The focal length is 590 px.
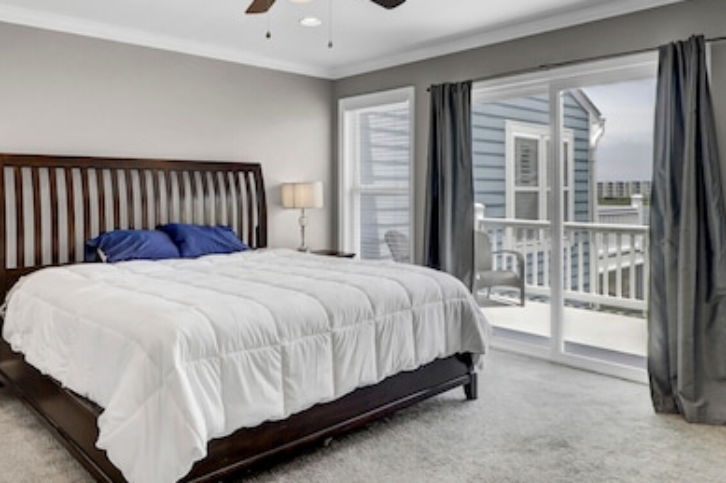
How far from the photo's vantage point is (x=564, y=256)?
4532 millimetres

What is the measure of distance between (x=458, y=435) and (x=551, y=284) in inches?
68.6

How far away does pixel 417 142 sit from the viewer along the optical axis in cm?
540

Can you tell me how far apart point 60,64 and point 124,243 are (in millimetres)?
1444

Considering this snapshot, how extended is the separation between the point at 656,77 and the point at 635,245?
1.27 metres

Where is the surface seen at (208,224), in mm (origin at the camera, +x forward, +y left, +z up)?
(5137, 1358, 157)

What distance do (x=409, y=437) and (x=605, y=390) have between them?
155 centimetres

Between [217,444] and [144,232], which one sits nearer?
[217,444]

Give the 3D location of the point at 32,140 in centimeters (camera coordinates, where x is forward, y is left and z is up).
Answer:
(421, 241, 74)

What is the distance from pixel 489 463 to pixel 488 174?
106 inches

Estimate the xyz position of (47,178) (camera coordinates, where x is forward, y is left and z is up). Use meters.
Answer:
(4.25, 2.31, 0.47)

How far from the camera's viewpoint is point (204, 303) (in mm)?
2666

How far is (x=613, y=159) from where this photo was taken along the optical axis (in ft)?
14.0

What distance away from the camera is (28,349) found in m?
3.22

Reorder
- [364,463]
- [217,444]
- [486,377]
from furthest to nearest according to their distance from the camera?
[486,377]
[364,463]
[217,444]

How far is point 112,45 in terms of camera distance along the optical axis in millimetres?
4533

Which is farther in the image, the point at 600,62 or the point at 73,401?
the point at 600,62

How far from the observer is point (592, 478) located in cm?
281

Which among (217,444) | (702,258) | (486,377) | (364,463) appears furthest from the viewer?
(486,377)

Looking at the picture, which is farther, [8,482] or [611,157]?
[611,157]

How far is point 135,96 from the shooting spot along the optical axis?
4.70 metres

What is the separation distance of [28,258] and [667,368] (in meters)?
4.31

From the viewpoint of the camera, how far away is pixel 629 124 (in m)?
4.15
